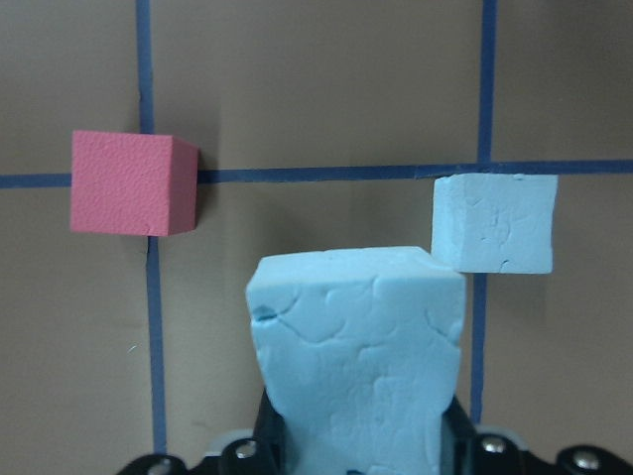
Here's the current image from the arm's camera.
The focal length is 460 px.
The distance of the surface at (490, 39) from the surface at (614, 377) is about 270 mm.
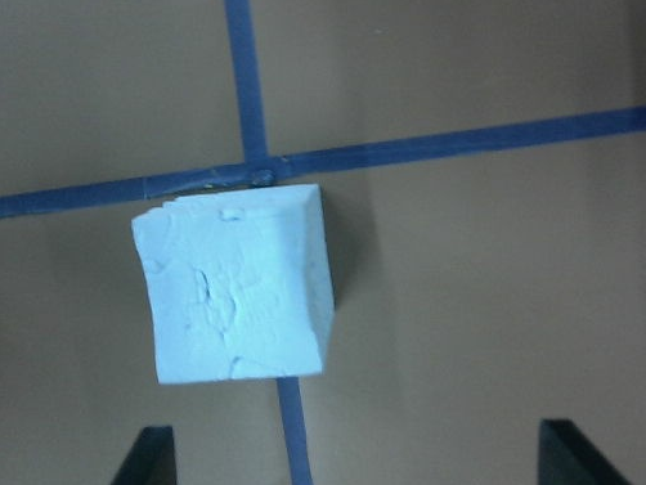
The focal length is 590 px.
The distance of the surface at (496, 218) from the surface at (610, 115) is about 60 mm.
